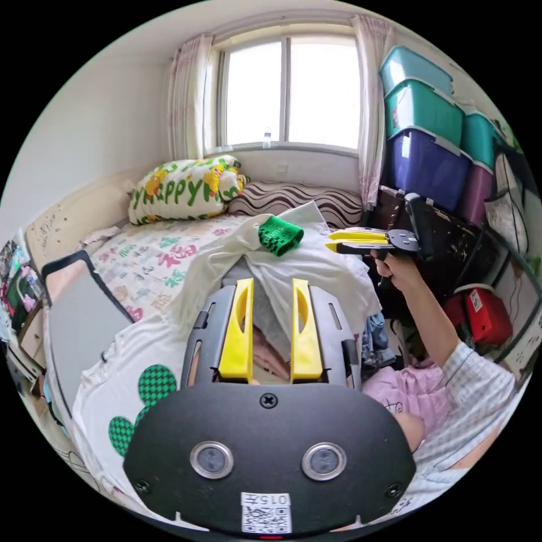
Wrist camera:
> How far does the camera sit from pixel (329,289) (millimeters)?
308
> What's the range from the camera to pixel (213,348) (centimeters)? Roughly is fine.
7
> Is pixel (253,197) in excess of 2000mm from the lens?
no
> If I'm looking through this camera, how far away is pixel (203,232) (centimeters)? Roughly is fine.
90
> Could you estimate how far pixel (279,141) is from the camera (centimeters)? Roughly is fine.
114
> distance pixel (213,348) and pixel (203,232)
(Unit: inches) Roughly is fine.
38
